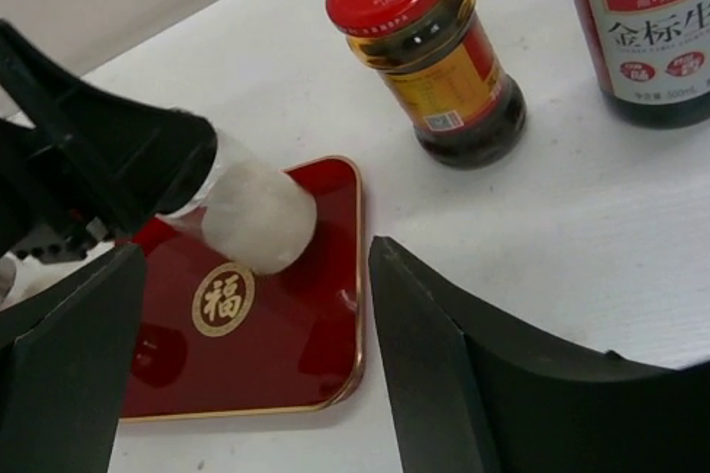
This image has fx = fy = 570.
> Identify whether the gold emblem at (221, 304) is left or right of the gripper in the image.
left
> How deep is the gold emblem at (221, 304) relative to the fingertips, in the gripper's pointing direction, in metres?
0.112 m
